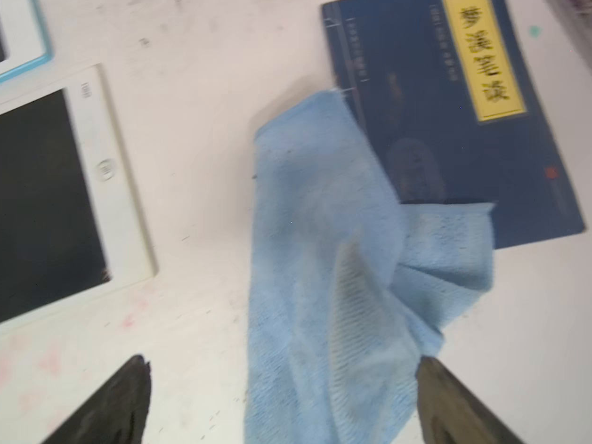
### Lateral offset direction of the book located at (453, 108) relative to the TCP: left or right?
Right, no doubt.

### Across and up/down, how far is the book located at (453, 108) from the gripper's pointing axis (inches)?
It's 4.7 in right and 1.6 in up.

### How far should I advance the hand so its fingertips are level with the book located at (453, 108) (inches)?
That'd be 6.2 in.

